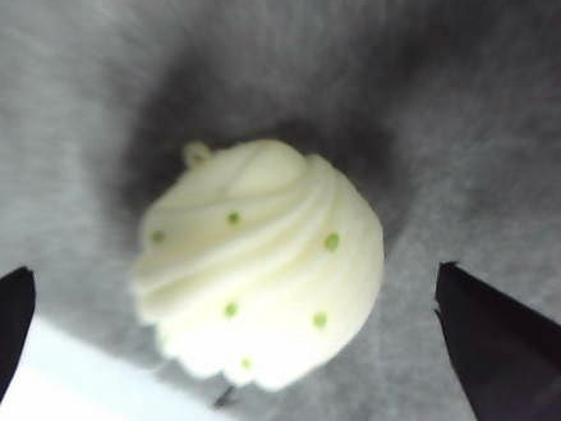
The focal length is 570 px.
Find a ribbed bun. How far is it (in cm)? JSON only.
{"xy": [257, 261], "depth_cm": 12.0}
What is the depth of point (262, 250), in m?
0.120
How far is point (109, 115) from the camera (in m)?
0.139
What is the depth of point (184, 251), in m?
0.124
